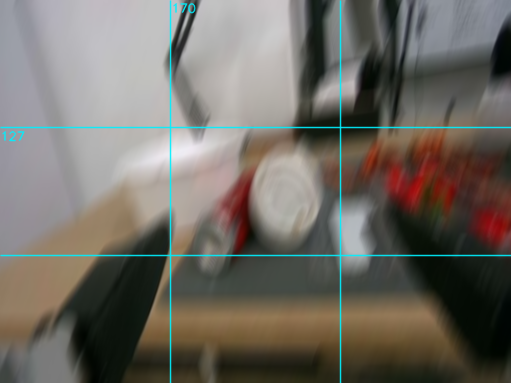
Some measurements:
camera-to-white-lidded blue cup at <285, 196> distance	33.0 centimeters
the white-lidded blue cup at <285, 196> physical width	8.8 centimeters
